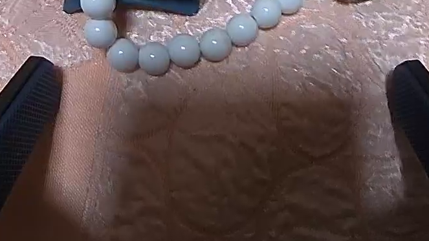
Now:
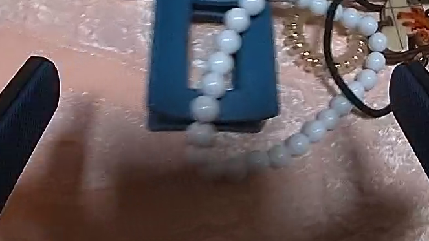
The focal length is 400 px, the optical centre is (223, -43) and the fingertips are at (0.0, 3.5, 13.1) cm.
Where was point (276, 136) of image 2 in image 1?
[217, 20]
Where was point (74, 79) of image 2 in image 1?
out of view
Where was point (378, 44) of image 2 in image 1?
out of view
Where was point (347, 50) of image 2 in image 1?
out of view
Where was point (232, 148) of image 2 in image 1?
[156, 33]
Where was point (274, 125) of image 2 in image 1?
[214, 6]
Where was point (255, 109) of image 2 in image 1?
out of view
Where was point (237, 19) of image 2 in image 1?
out of view
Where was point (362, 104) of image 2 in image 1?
out of view
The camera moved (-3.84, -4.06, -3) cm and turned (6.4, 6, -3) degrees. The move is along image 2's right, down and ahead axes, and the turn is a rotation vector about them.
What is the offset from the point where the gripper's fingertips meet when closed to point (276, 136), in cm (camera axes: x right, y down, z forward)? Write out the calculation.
In image 1: (217, 20)
Lens distortion: large, but it mostly cancels out here
Without the rotation = (217, 20) rotated by (-6.4, -6, 3) degrees = (170, 66)
Parallax in x = 170 - 276 = -106 px
Pixels from centre = 170 - 223 = -53 px
Depth = (focal length × move right - pixels from centre × move ahead) / parallax = (400 × (-3.84) - (-53) × (-3)) / (-106) = (-1536 - 159) / (-106) = -1695 / (-106) = 16.0 cm
Right of the camera ≈ 2.3 cm
Down from the camera ≈ 7.8 cm
From the fingertips = (right, down, depth) - fingertips = (2.3, 7.8, 16.0) - (0.0, 3.5, 13.1) = (2.3, 4.3, 2.9) cm
Is that point where the fingertips would close? no
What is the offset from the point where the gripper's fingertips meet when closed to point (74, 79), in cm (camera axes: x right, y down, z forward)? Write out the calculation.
In image 1: out of view, so can't triangulate
Depth by eye ≈ 15.7 cm
Right of the camera ≈ -6.4 cm
Down from the camera ≈ 5.3 cm
From the fingertips = (right, down, depth) - fingertips = (-6.4, 5.3, 15.7) - (0.0, 3.5, 13.1) = (-6.4, 1.8, 2.6) cm
Is that point where the fingertips would close? no
